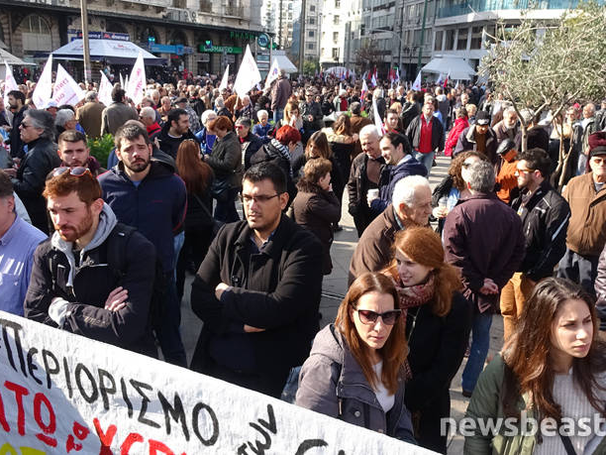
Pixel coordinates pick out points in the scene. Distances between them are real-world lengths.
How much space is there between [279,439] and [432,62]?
28065mm

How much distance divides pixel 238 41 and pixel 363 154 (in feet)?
169

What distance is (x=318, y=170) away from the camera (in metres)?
4.53

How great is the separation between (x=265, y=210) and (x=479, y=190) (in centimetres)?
167

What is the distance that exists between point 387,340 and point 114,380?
3.91 feet

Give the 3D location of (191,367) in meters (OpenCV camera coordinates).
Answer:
(-0.60, 0.75, 2.91)

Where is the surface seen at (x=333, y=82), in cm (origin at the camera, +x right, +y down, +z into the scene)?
(176, -848, 3196)

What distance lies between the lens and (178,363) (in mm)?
3937

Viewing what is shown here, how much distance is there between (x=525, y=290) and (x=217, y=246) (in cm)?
263

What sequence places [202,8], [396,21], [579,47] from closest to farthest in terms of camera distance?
[579,47], [202,8], [396,21]

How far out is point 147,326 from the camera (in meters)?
2.87

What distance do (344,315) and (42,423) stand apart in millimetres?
1527

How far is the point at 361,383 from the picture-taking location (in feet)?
7.11

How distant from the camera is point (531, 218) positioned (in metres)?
4.29

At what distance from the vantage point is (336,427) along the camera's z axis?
6.35ft

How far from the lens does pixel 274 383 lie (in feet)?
9.15

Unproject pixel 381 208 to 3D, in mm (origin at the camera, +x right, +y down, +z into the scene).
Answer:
(755, -181, 5254)

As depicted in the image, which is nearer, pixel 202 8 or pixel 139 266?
pixel 139 266

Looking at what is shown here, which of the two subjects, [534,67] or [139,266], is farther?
[534,67]

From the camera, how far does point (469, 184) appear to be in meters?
3.77

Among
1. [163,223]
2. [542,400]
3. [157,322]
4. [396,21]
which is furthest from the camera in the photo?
[396,21]

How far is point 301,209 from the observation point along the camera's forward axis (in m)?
4.65

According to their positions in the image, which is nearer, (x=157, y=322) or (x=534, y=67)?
(x=157, y=322)
